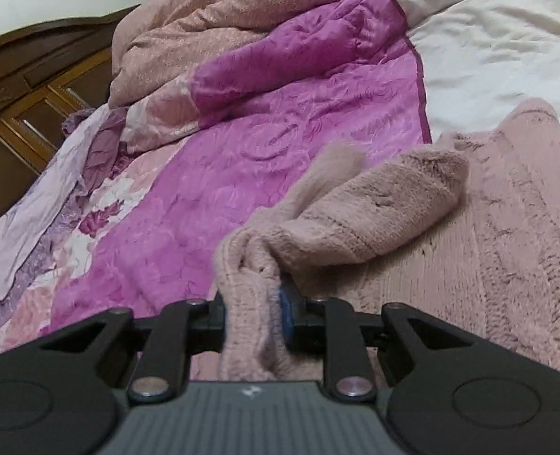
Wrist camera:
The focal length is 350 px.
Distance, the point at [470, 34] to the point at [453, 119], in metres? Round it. approximately 0.21m
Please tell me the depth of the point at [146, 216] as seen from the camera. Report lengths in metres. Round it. approximately 0.45m
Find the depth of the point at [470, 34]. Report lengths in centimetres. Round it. approximately 37cm
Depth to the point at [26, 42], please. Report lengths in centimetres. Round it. approximately 100cm
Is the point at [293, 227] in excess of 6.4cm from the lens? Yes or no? yes
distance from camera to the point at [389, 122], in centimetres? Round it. approximately 35cm
